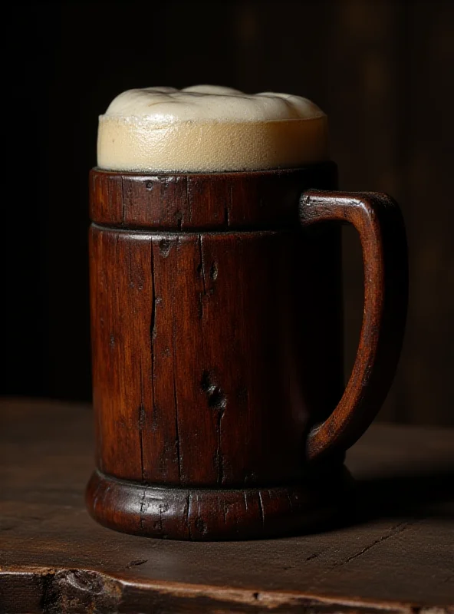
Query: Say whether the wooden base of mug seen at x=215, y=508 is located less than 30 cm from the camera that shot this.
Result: No.
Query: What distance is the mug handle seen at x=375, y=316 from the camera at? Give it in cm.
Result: I'd say 73 cm.
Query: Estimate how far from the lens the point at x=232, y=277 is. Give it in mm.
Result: About 739 mm from the camera.
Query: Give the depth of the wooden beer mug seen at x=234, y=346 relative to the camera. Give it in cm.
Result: Roughly 74 cm.
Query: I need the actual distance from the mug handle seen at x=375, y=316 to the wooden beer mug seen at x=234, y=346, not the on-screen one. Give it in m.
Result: Approximately 0.06 m.
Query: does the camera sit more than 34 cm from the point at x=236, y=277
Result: Yes.
